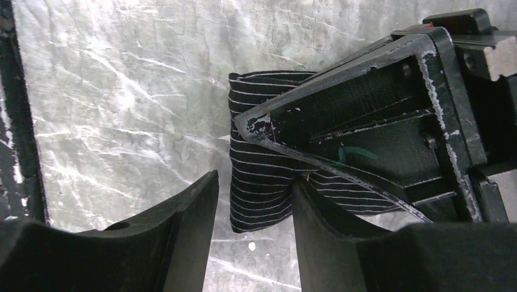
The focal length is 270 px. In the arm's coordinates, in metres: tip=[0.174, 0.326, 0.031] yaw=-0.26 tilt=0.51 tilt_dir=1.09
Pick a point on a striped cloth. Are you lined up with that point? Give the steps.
Striped cloth: pixel (264, 170)
Going straight down, the gripper lands at: (253, 177)
Error right in the picture ≈ 0.006 m
Error up in the picture ≈ 0.010 m
Picture right, in the arm's axes = (cos(yaw), sin(yaw)) = (cos(-0.26), sin(-0.26)) = (0.966, -0.257)
Picture up, in the arm's axes = (-sin(yaw), cos(yaw)) = (0.257, 0.966)
Move = error right × picture right + error up × picture up = 0.006 × (0.966, -0.257) + 0.010 × (0.257, 0.966) = (0.008, 0.008) m
New position = tip + move = (0.174, 0.326) + (0.008, 0.008) = (0.182, 0.334) m
Distance to move = √(0.008² + 0.008²) = 0.011 m
Lined up (within 0.02 m)? 0.011 < 0.02, so yes
